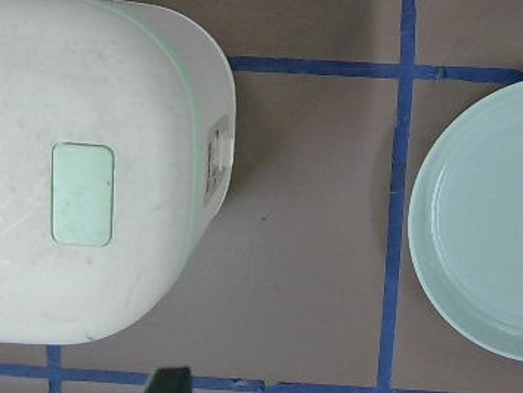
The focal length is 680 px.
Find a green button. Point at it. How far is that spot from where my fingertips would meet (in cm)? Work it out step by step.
Where the fingertips would meet: pixel (397, 382), depth ≈ 16.0 cm
Green button: pixel (81, 175), depth ≈ 29.2 cm
Ahead = object depth − fingertip depth = 29.2 − 16.0 = 13.2 cm
Right of the fingertips ≈ -12.6 cm
Down from the fingertips ≈ -3.9 cm
Total distance = √(ahead² + right² + down²) = √(13.2² + (-12.6)² + (-3.9)²) = 18.7 cm
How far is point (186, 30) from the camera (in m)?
0.39
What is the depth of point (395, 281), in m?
0.49
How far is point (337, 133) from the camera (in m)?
0.47
